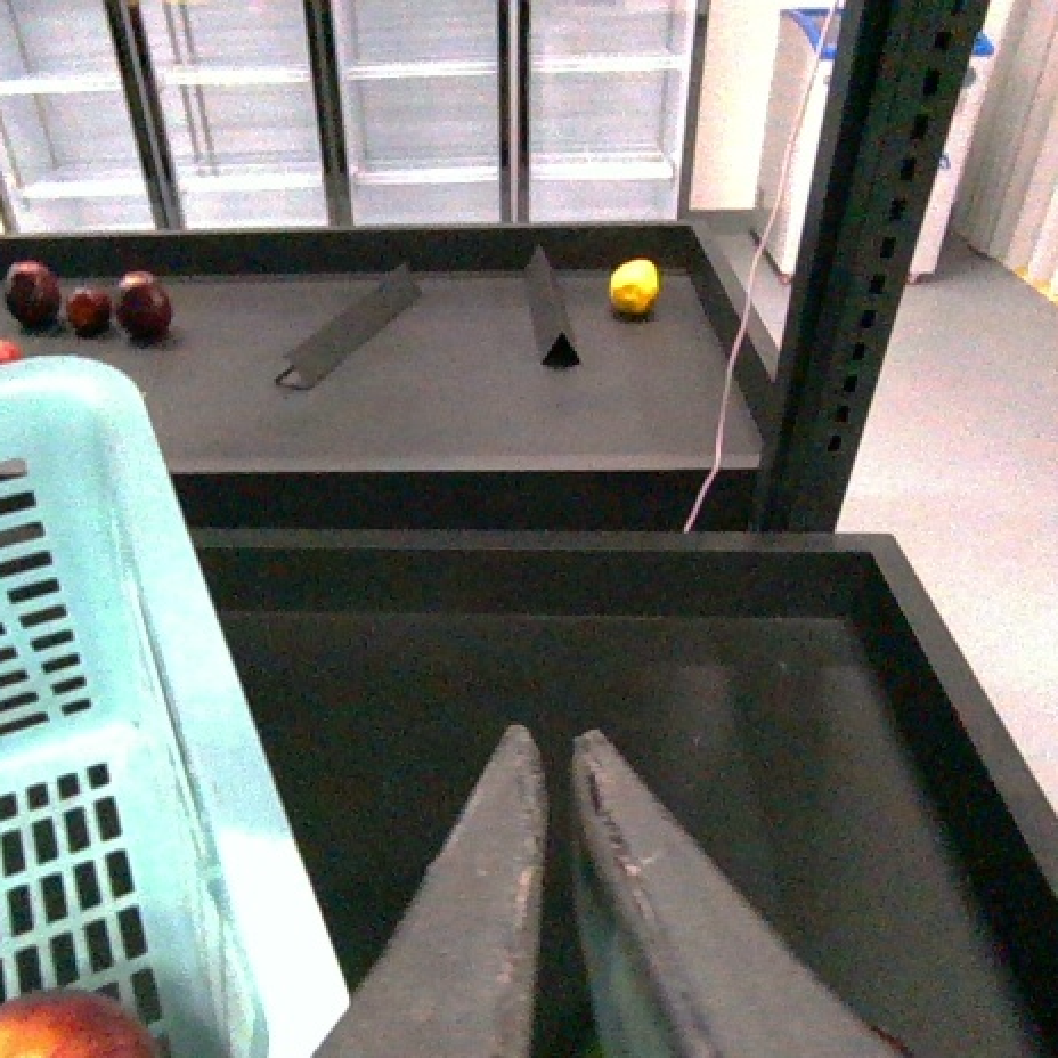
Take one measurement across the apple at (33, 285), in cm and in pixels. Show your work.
Physical size ≈ 9.2 cm
Endpoints: (33, 261), (33, 327)
Size in pixels = 327 − 261 = 66 px
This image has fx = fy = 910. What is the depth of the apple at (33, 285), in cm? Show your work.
Depth = focal length × physical size ÷ size in pixels = 910 × 9.2 ÷ 66 = 126.8 cm
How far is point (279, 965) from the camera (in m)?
0.193
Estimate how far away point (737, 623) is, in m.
0.757
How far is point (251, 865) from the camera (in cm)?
20.9
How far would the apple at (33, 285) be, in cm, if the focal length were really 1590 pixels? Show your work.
Depth = focal length × physical size ÷ size in pixels = 1590 × 9.2 ÷ 66 = 221.6 cm
